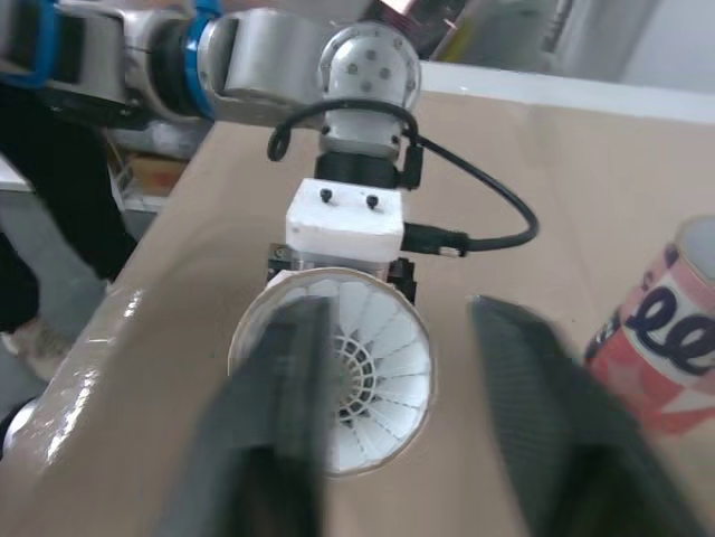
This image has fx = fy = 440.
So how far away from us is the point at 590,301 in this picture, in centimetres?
35.1 centimetres.
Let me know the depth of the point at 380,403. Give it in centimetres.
16.3 centimetres.
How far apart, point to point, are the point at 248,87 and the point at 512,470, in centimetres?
23.1 centimetres.
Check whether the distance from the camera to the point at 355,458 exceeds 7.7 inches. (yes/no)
No.
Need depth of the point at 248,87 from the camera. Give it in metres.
0.241 metres.
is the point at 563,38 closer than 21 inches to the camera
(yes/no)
No.
